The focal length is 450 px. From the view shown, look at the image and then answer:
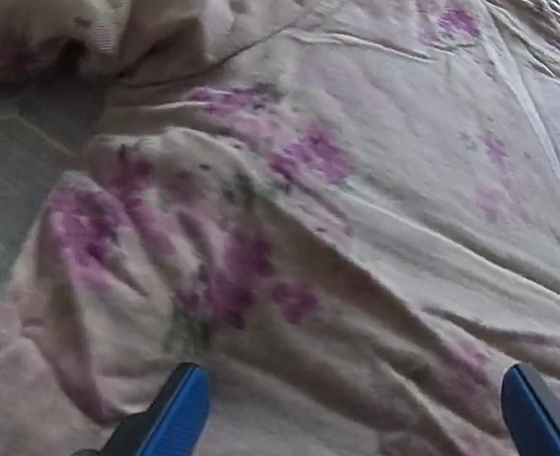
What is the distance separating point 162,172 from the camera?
0.439 feet

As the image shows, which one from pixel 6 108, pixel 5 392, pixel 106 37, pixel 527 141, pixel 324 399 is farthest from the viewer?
pixel 527 141

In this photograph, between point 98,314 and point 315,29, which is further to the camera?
point 315,29

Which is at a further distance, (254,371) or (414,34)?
(414,34)

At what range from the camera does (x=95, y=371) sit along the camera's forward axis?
9.9cm

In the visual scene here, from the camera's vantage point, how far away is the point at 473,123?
0.20 metres

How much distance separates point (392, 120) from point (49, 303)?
14.3 centimetres

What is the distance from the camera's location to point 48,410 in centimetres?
9.2

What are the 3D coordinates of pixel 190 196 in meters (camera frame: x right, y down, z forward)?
(-0.027, -0.009, 0.131)

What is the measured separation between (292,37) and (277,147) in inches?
2.53

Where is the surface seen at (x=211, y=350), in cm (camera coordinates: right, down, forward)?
(-1.9, 3.2, 11.5)

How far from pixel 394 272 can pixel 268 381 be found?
53mm

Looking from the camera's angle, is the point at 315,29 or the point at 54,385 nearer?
the point at 54,385

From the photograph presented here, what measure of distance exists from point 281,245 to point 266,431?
0.05 m

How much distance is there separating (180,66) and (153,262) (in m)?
0.08

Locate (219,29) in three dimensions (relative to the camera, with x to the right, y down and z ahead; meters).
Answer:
(-0.026, -0.077, 0.161)

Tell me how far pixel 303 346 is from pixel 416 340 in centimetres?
3.4

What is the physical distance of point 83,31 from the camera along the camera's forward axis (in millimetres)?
138

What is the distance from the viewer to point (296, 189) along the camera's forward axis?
14.3 cm

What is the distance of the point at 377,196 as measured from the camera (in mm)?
152

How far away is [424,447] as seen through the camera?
0.11m

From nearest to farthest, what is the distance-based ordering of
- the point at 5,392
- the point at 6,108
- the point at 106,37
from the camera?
1. the point at 5,392
2. the point at 106,37
3. the point at 6,108

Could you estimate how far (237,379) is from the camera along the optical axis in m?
0.11
